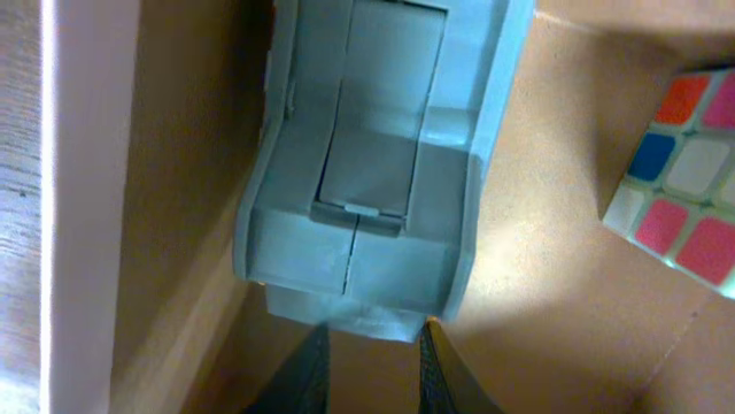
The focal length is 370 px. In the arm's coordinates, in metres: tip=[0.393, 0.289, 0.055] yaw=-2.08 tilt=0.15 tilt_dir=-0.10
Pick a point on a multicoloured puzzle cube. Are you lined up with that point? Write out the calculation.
Multicoloured puzzle cube: pixel (670, 213)
Spot straight below the gripper: (373, 247)
Gap right in the picture ≈ 0.091 m
Gap up in the picture ≈ 0.027 m
Picture right, in the arm's axes = (cos(yaw), sin(yaw)) = (cos(-2.08), sin(-2.08)) = (-0.487, -0.873)
Picture up, in the arm's axes = (-sin(yaw), cos(yaw)) = (0.873, -0.487)
Move = gap right × picture right + gap up × picture up = 0.091 × (-0.487, -0.873) + 0.027 × (0.873, -0.487) = (-0.021, -0.093) m
New position = tip + move = (0.393, 0.289) + (-0.021, -0.093) = (0.372, 0.196) m
Distance to move = √((-0.021)² + (-0.093)²) = 0.095 m
Lined up (within 0.02 m)? 0.095 ≥ 0.02, so no
